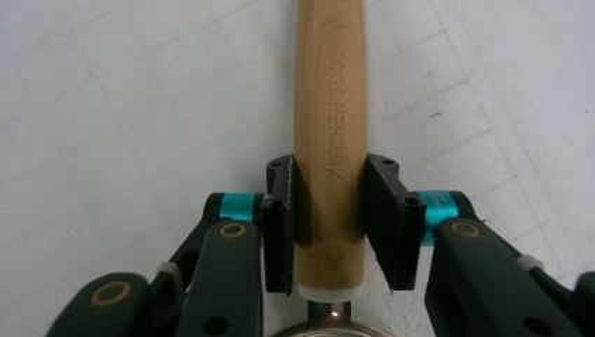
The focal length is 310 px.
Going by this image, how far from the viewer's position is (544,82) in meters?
0.107

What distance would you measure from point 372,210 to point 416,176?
34 mm

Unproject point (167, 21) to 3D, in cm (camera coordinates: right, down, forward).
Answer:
(-4.6, -5.1, 10.7)

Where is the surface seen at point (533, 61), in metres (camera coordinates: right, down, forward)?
(0.083, -0.038, 0.107)

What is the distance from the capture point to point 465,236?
2.47 inches

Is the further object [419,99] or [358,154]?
[419,99]

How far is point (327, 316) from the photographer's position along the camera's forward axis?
92 mm

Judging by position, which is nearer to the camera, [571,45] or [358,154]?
[358,154]

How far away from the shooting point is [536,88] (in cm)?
10.7

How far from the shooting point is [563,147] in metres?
0.106

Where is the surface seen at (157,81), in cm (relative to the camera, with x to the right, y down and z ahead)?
(-4.9, -3.0, 10.6)

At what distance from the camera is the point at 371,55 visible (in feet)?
0.351

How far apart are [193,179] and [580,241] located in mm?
136

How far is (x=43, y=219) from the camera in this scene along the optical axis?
106 mm

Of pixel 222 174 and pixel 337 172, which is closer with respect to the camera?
pixel 337 172

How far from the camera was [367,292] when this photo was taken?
4.16 inches

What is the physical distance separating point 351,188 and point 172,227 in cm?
6.4

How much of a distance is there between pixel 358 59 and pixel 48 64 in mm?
107

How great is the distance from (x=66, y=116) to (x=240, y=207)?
0.261 ft

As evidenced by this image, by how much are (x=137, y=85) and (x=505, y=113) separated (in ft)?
0.424

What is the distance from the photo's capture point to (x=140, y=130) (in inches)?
4.18
